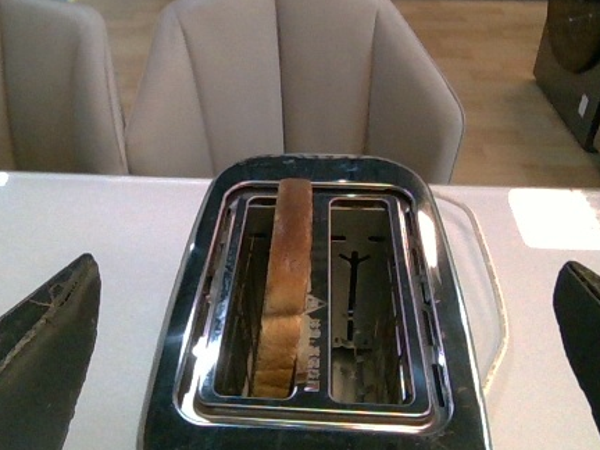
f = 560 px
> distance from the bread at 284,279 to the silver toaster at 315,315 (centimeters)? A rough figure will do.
4 cm
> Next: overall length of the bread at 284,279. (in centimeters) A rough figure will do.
11 cm
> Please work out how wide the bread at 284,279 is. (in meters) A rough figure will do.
0.02 m
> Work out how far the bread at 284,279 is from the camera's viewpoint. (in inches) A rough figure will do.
10 in
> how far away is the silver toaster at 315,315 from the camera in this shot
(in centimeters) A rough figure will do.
28 cm
